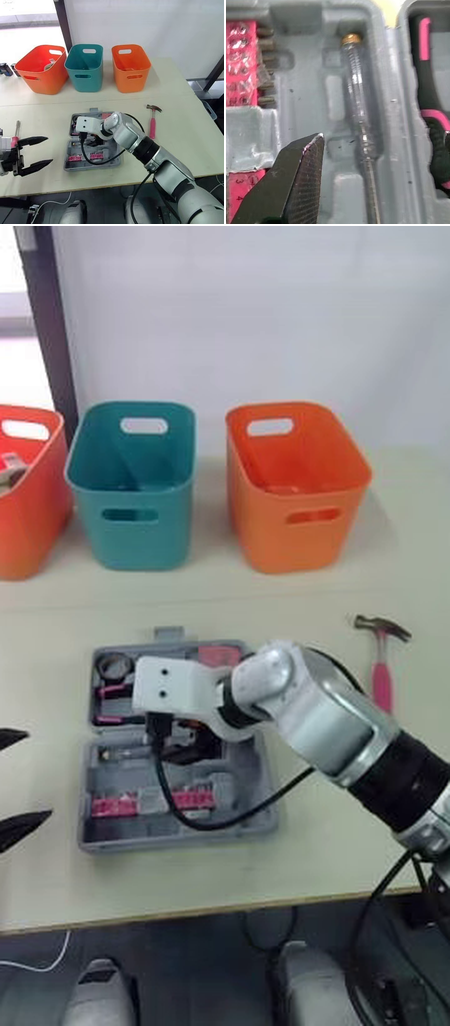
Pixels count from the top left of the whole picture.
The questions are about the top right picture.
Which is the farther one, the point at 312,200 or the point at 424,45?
the point at 424,45

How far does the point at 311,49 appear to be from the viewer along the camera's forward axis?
0.475ft

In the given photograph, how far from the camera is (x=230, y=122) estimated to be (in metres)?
0.124

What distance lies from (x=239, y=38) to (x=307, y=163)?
3.37 inches

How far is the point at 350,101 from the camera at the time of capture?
136 millimetres

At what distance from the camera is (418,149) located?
0.414 feet

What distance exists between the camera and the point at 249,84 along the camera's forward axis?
129 mm

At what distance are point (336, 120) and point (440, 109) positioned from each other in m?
0.057

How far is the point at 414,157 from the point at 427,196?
21mm

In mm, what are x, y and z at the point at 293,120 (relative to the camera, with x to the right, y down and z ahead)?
(-23, 5, 135)

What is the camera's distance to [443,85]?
144mm

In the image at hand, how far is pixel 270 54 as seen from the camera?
14.1cm

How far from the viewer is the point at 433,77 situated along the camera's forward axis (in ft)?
0.451

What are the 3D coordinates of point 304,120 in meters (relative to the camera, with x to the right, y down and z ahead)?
(-0.018, 0.005, 0.135)

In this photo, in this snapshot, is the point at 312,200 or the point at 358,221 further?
the point at 358,221

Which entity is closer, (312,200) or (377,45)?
(312,200)

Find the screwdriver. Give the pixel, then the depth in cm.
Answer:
(361, 120), 13.4 cm

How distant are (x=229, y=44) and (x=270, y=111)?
4.0 centimetres
